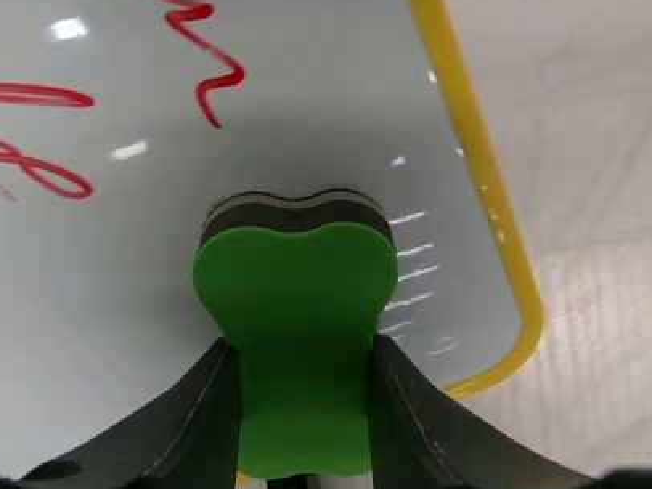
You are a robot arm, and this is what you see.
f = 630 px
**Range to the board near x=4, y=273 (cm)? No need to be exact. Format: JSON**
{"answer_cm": 14}

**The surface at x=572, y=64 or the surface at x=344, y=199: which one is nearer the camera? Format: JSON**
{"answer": "surface at x=344, y=199"}

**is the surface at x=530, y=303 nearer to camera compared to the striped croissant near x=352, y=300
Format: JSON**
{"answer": null}

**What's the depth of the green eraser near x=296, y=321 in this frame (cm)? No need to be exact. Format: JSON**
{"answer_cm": 14}

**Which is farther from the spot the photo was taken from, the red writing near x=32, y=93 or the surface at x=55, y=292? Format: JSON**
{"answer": "surface at x=55, y=292"}

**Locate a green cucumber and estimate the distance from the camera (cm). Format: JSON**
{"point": null, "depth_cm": null}

